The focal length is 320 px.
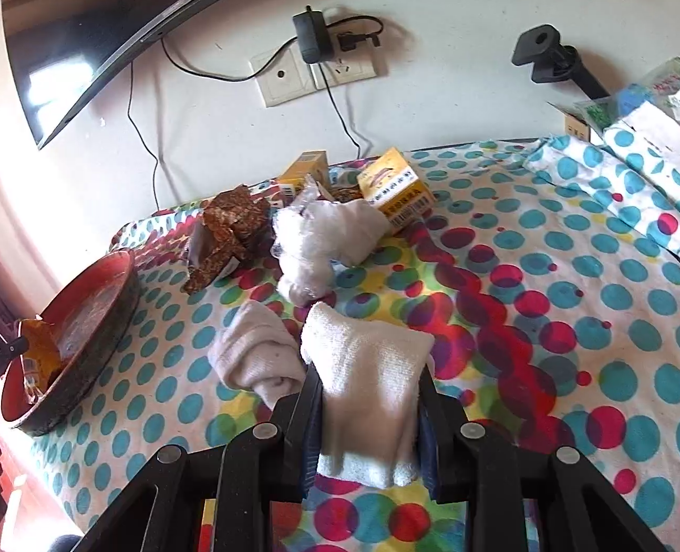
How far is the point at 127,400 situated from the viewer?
0.22m

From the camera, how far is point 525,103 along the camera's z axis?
34.7 cm

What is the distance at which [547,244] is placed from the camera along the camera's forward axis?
0.666ft

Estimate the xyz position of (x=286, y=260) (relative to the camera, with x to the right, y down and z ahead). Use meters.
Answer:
(-0.037, -0.011, 0.224)

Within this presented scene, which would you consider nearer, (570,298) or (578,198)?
(570,298)

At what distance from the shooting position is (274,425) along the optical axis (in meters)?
0.08

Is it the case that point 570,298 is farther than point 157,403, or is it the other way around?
point 157,403

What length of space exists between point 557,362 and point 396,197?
170mm

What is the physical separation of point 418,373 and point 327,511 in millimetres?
87

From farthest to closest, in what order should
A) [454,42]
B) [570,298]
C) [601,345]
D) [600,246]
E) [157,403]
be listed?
[454,42] → [157,403] → [600,246] → [570,298] → [601,345]

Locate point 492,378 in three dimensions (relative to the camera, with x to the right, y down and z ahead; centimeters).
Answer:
(7.3, 5.0, 13.8)

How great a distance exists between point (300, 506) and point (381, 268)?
17.3 centimetres

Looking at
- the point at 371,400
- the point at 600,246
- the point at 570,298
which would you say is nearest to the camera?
the point at 371,400

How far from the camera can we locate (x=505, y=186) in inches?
11.04

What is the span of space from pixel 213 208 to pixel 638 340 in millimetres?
347

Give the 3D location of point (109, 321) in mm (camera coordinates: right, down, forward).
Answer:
(-243, 44, 274)

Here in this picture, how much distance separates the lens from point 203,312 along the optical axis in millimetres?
278

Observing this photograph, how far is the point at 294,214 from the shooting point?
0.21 meters

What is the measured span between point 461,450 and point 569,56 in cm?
41.3

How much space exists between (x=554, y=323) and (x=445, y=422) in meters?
0.12

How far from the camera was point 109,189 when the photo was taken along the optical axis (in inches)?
23.22

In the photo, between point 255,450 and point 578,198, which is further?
point 578,198

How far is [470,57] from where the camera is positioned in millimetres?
329
